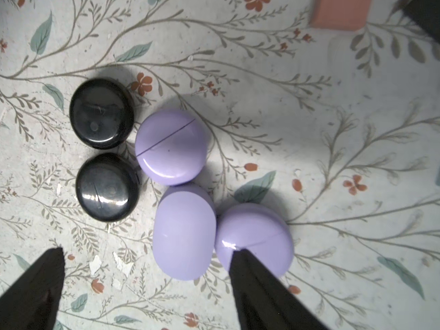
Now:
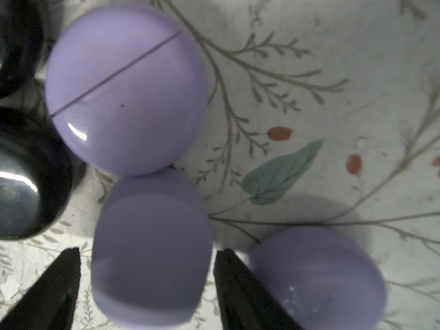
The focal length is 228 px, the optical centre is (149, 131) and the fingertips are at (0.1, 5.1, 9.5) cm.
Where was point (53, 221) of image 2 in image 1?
[129, 214]
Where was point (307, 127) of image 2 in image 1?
[265, 163]
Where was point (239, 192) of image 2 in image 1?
[233, 201]
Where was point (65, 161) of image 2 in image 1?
[137, 181]
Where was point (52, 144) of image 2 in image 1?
[132, 170]
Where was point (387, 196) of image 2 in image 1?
[322, 205]
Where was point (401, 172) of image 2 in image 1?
[326, 190]
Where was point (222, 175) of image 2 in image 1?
[222, 190]
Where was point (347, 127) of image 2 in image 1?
[288, 163]
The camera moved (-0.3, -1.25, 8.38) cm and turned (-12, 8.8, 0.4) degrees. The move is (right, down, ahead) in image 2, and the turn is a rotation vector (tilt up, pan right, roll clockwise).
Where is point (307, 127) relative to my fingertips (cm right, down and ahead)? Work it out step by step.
Same point in image 1: (265, 163)
Lens distortion: small
Without the rotation = (265, 163) rotated by (12, -8.8, -0.4) degrees = (223, 114)
Disparity in x = 223 − 307 = -84 px
Pixels from centre = 223 − 149 = 74 px
Depth = (focal length × move right − pixels from centre × move ahead) / disparity = (228 × (-0.3) − 74 × 8.38) / (-84) = (-68.4 − 620.12) / (-84) = -688.52 / (-84) = 8.2 cm
Right of the camera = (x − centre x) × depth / focal length = (307 − 149) × 8.2 / 228 = 5.7 cm
Down from the camera = (y − centre y) × depth / focal length = (127 − 131) × 8.2 / 228 = -0.1 cm
From the fingertips = (right, down, depth) − fingertips = (5.7, -0.1, 8.2) − (0.1, 5.1, 9.5) = (5.6, -5.2, -1.3) cm
Would the fingertips close on that exact spot? no
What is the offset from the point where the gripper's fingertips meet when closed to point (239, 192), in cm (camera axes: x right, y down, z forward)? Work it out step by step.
Same point in image 1: (233, 201)
Lens distortion: small
Without the rotation = (233, 201) rotated by (12, -8.8, -0.4) degrees = (193, 149)
Disparity in x = 193 − 239 = -46 px
Pixels from centre = 193 − 149 = 44 px
Depth = (focal length × move right − pixels from centre × move ahead) / disparity = (228 × (-0.3) − 44 × 8.38) / (-46) = (-68.4 − 368.72) / (-46) = -437.12 / (-46) = 9.5 cm
Right of the camera ≈ 3.8 cm
Down from the camera ≈ 2.4 cm
From the fingertips = (right, down, depth) − fingertips = (3.8, 2.4, 9.5) − (0.1, 5.1, 9.5) = (3.7, -2.7, 0.0) cm
Would the fingertips close on that exact spot? no
